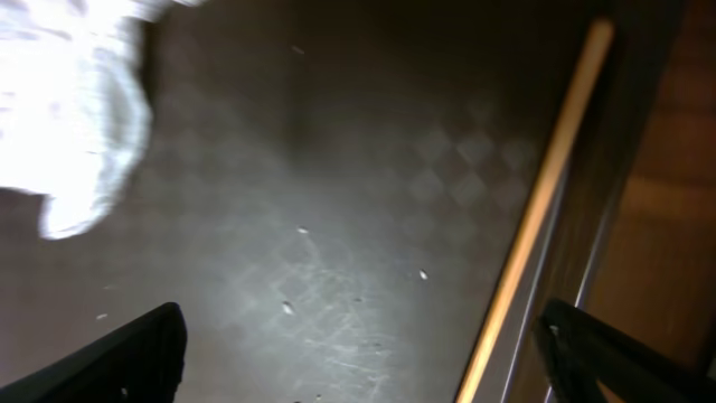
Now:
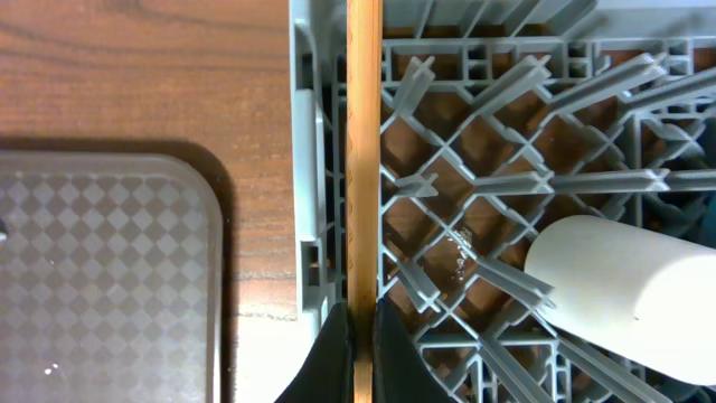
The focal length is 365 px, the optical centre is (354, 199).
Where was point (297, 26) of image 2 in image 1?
out of view
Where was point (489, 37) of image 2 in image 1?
out of view
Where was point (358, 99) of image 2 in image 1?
moved
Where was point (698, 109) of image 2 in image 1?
out of view
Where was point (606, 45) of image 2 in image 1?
out of view
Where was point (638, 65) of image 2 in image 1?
out of view
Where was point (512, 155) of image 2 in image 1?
out of view
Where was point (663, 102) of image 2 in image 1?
out of view
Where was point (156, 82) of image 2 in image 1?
out of view
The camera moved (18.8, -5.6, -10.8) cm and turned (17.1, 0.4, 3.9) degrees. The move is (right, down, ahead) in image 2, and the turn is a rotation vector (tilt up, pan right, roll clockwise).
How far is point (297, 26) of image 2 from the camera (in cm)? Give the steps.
Same point in image 1: out of view, so can't triangulate
Depth ≈ 16.2 cm
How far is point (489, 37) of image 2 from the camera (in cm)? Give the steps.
Same point in image 1: out of view, so can't triangulate
Depth ≈ 24.0 cm
